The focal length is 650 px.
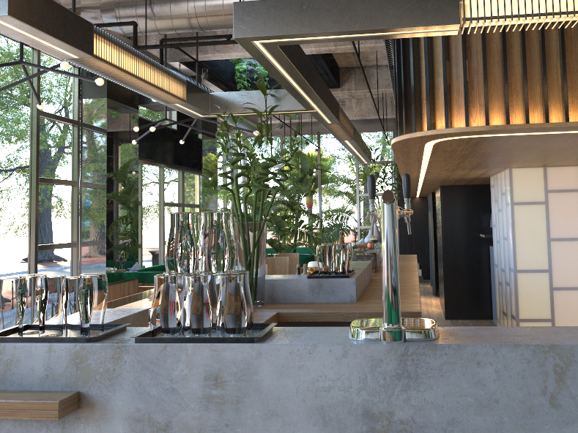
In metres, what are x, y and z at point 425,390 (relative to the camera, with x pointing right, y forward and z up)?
(0.41, 1.98, -0.52)

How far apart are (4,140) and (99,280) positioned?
18.8ft

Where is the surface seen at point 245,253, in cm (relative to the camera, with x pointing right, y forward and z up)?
(-27, 402, -22)

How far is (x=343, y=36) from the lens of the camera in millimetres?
2555

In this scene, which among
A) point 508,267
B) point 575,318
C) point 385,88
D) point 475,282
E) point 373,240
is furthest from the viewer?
point 385,88

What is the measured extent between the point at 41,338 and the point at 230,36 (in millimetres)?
5559

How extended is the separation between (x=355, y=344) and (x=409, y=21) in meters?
1.24

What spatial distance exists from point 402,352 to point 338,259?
2.21 m

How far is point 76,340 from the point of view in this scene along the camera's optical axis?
2213 mm

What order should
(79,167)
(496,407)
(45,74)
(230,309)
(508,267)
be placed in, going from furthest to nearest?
1. (79,167)
2. (45,74)
3. (508,267)
4. (230,309)
5. (496,407)

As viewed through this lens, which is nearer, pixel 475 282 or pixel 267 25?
pixel 267 25

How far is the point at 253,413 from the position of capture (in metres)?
2.08

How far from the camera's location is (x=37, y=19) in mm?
2420

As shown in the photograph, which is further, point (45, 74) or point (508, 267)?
point (45, 74)

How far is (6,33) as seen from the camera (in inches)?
96.8

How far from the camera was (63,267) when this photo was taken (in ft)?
28.3

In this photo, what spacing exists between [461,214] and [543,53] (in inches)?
261

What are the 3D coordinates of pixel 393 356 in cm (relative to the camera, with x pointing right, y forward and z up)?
(32, 200, -42)

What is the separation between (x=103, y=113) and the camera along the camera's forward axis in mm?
8852

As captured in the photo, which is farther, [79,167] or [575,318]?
[79,167]

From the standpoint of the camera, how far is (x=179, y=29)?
6.57 m

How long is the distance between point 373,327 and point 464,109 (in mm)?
1824

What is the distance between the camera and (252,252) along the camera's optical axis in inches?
158
